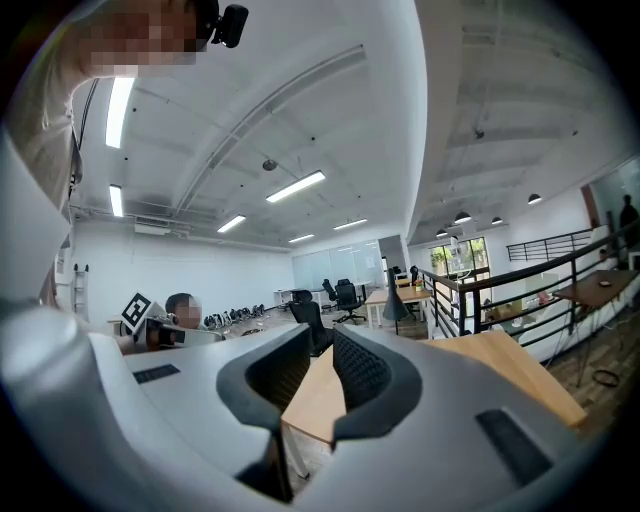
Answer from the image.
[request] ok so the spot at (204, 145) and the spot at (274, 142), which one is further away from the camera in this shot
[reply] spot at (274, 142)
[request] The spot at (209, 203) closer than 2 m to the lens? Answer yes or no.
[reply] no
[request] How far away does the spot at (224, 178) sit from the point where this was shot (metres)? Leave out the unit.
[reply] 2.81
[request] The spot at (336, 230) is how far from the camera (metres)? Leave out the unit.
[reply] 6.16
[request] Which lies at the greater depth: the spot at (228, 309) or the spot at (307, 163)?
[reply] spot at (228, 309)
